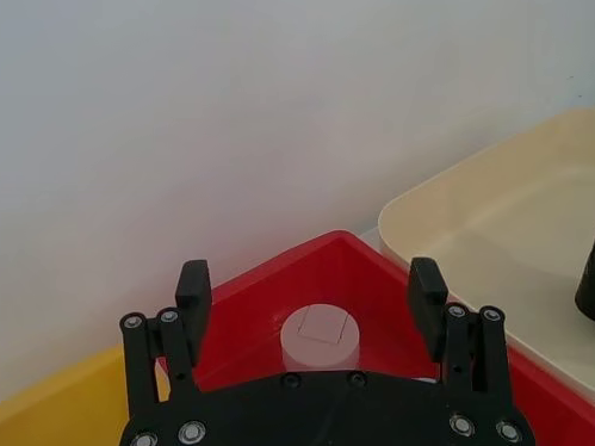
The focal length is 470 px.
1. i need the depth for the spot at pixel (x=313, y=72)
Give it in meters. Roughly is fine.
0.37m
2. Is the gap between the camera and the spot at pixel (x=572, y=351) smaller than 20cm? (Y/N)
N
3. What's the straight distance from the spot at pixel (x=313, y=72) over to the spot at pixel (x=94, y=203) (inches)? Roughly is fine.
7in
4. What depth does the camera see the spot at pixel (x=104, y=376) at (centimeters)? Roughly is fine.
30cm
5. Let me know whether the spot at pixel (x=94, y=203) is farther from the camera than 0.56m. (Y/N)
N
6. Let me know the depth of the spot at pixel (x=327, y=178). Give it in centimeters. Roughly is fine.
43cm
